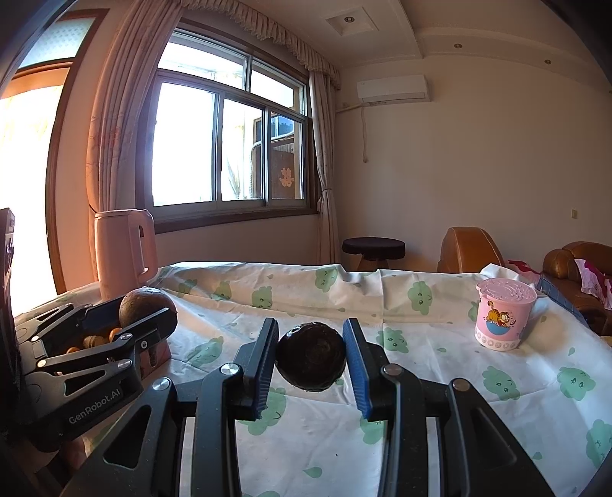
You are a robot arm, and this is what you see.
**Question:** Estimate the distance between the camera and the spot at 343,203.
**Answer:** 8.5ft from the camera.

**Question:** How far does the camera sit from the spot at 161,294?
**Answer:** 0.5ft from the camera.

**Question:** Of the spot at 161,335 and the spot at 321,403, which is a longer way from the camera?
**Answer:** The spot at 321,403, it's more distant.

**Question:** What's the as-the-crow-flies distance from the spot at 343,203 to the spot at 183,256?
**Answer:** Just about 6.1ft.

